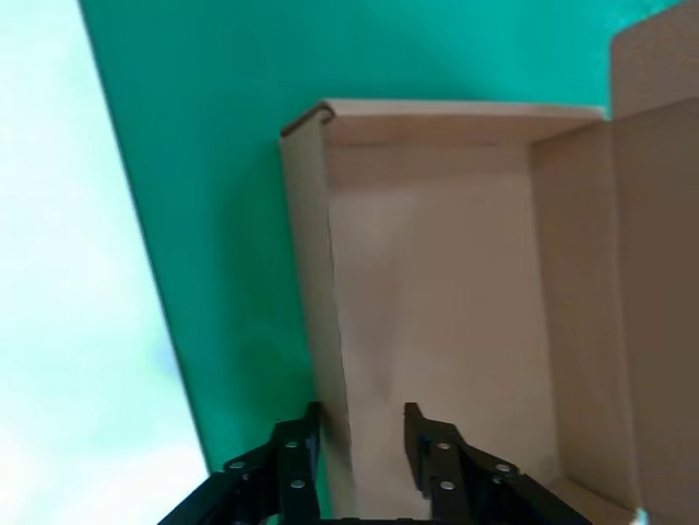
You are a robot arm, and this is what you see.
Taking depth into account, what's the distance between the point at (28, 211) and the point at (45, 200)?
6 millimeters
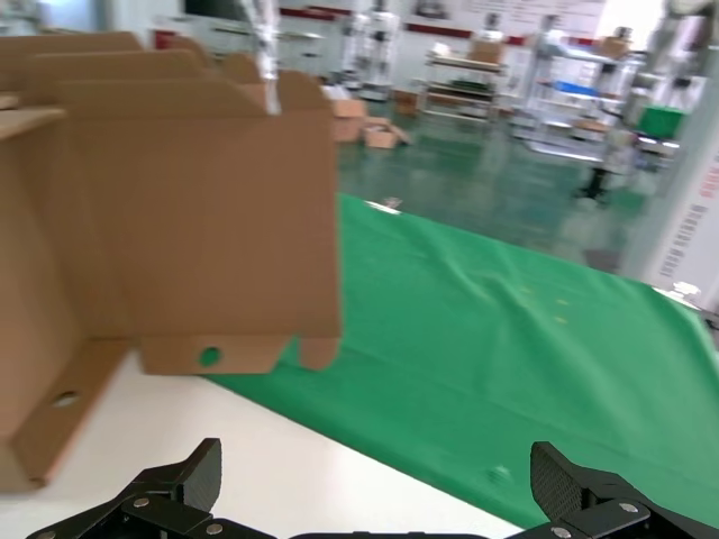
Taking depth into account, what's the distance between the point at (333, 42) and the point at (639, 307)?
4981 millimeters
